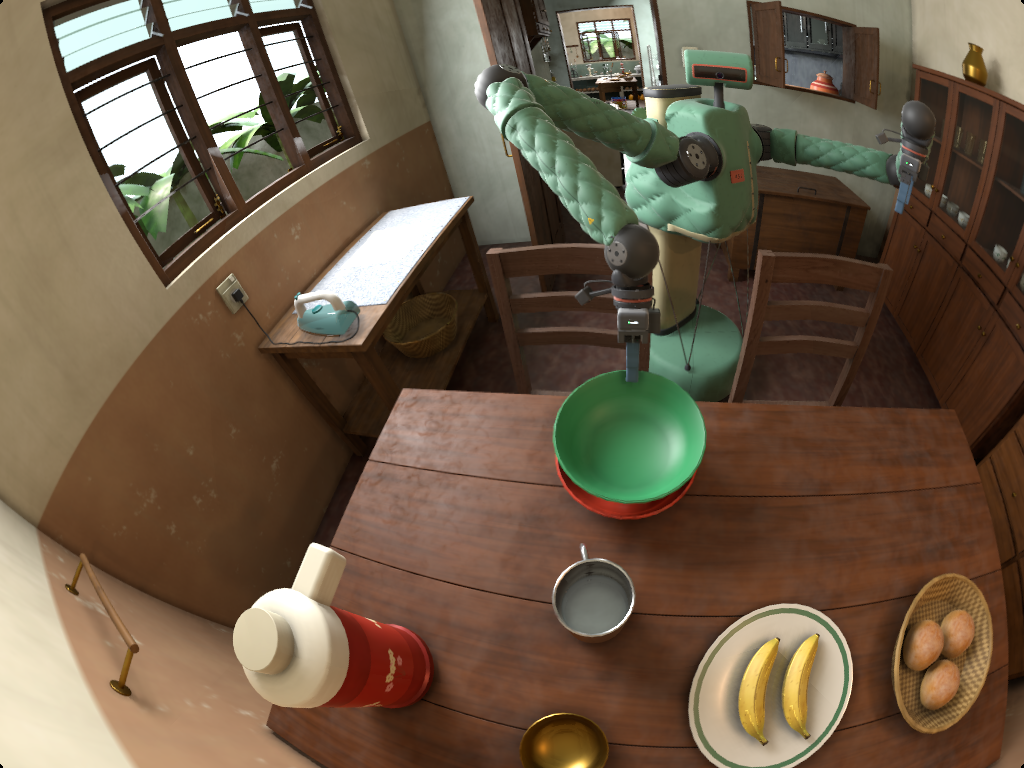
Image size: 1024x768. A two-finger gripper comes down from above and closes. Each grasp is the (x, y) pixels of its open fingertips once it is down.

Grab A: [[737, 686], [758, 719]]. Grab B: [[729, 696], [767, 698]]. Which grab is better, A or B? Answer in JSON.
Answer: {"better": "B", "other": "too_narrow"}

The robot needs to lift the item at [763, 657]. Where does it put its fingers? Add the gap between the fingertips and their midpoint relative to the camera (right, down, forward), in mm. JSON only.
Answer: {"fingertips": [[724, 701], [774, 673]], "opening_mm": 88, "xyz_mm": [343, 437, 353]}

